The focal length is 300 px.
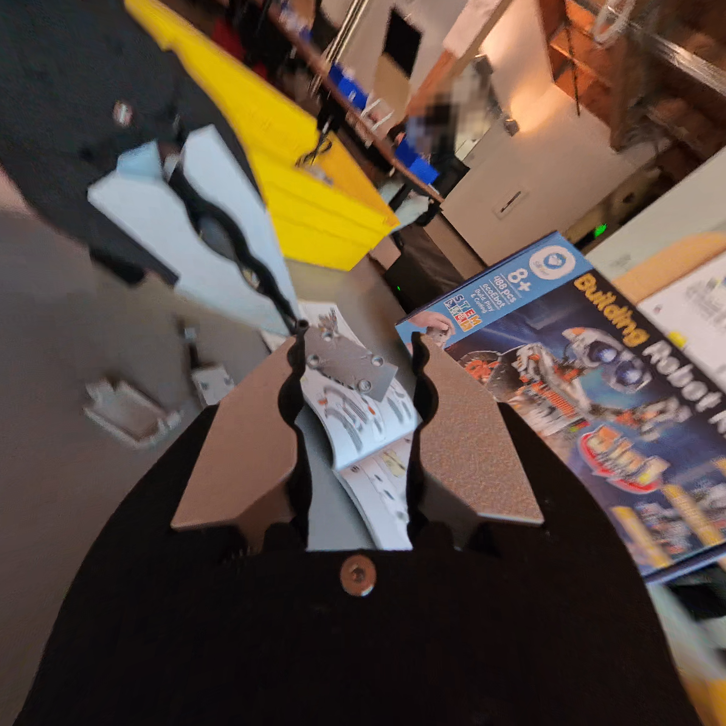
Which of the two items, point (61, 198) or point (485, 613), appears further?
point (61, 198)

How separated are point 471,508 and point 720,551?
0.326 m

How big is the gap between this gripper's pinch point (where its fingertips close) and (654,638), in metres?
0.129

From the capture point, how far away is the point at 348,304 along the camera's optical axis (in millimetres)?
405

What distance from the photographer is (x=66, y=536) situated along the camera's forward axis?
0.130 m

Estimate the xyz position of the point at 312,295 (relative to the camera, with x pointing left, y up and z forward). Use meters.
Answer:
(0.060, 0.081, 0.365)

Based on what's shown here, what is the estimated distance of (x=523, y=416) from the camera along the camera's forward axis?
307mm

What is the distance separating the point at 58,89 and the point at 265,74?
4025mm

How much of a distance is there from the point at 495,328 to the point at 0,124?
1.201ft

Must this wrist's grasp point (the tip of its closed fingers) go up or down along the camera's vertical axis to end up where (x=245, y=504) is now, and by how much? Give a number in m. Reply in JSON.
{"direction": "down", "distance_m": 0.043}

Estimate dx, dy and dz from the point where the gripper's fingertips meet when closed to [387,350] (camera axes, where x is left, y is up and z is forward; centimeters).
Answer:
(-3.3, 0.3, 24.3)

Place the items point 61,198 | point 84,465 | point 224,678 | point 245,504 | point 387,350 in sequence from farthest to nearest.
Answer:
point 387,350 > point 84,465 > point 61,198 > point 245,504 > point 224,678

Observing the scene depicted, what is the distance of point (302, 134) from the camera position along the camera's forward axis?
45.4 centimetres

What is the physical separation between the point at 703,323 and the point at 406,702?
490 millimetres

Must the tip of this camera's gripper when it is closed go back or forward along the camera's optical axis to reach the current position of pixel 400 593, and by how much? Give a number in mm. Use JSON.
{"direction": "back", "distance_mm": 105}

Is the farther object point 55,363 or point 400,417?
point 400,417

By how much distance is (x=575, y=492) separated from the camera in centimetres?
6.7

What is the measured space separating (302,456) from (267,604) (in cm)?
3.7

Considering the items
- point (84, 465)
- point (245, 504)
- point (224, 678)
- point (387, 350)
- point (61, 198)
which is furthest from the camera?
point (387, 350)

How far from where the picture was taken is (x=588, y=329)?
31.5 cm

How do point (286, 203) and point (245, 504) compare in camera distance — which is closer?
point (245, 504)

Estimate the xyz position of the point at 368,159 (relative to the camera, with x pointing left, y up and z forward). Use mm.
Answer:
(-38, 1398, 2091)

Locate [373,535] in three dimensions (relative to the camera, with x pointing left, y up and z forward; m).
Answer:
(-0.007, -0.119, 0.211)

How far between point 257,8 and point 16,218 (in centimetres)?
430.3

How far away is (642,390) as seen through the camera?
0.929ft

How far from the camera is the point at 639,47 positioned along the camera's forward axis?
141.53 inches

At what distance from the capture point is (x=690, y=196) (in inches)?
126.05
